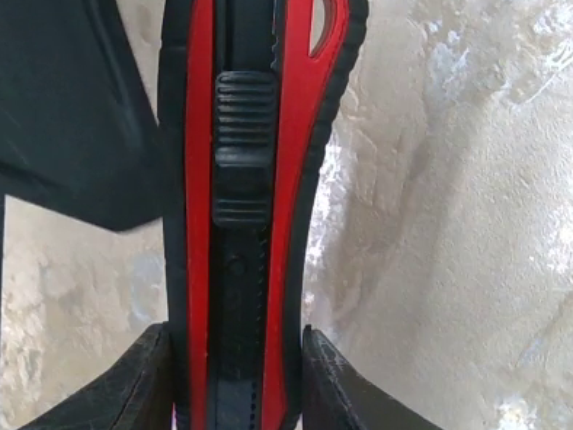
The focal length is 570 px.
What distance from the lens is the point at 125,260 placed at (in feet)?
0.779

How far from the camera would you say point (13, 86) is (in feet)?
0.249

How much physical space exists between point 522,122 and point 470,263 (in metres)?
0.046

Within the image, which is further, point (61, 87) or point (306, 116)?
point (306, 116)

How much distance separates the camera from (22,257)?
25.7 centimetres

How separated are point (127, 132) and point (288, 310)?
6.3cm

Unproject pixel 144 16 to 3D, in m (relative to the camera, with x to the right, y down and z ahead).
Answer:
(-0.055, -0.076, 0.225)

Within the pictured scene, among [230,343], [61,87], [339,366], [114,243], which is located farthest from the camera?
[114,243]

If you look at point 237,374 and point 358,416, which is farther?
point 237,374

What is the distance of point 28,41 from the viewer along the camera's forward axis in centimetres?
7.5

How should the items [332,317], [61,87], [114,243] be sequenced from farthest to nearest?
[114,243], [332,317], [61,87]

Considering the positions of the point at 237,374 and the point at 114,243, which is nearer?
the point at 237,374

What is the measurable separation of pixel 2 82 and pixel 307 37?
2.33 inches

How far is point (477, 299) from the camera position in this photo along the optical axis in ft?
0.627

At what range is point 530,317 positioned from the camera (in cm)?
18.6

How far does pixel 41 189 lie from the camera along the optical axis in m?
0.083

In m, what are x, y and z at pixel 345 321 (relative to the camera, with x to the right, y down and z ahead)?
(0.021, 0.039, 0.207)

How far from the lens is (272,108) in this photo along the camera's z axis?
0.381 feet

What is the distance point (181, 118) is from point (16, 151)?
0.133 ft

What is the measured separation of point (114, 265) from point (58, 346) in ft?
0.172

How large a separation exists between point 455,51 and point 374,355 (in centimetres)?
10.5

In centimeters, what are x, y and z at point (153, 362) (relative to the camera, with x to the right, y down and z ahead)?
(-2.7, 2.9, 11.1)

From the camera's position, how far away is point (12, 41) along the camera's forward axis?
0.074m
